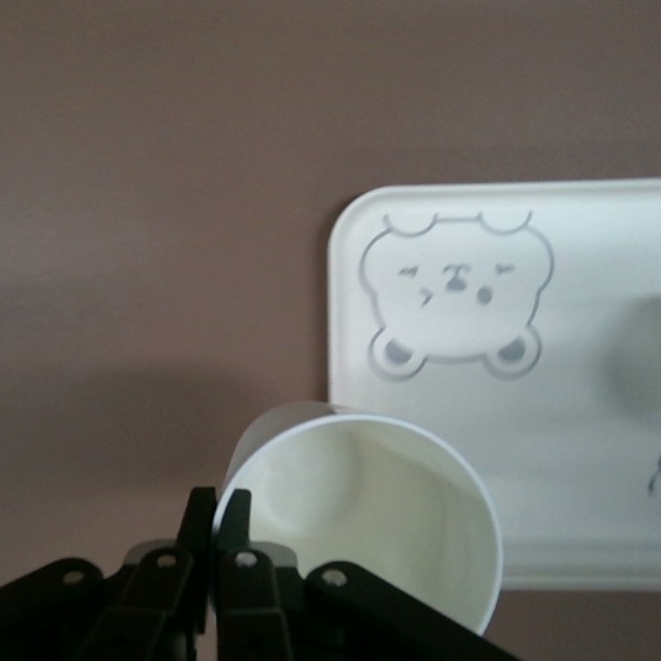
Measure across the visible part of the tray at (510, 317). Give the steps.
True size: about 22.8 cm
Edges: (508, 185), (508, 587)
Apparent size = 587 - 185 = 402 px
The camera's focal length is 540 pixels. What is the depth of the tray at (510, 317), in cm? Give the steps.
Distance from the camera = focal length * true size / apparent size = 540 * 22.8 / 402 = 30.6 cm
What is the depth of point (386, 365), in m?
0.296
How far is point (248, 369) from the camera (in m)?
0.304
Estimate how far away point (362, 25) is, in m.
0.280
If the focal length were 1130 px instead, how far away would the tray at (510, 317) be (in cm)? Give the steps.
Distance from the camera = focal length * true size / apparent size = 1130 * 22.8 / 402 = 64.1 cm
